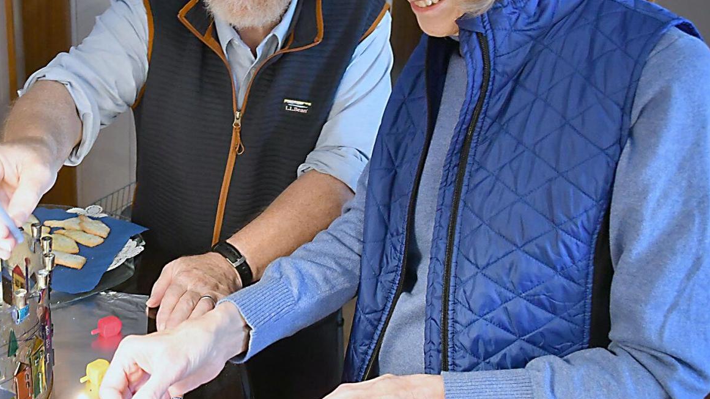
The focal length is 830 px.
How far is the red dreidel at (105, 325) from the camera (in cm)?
129.5
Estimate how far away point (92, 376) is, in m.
1.158
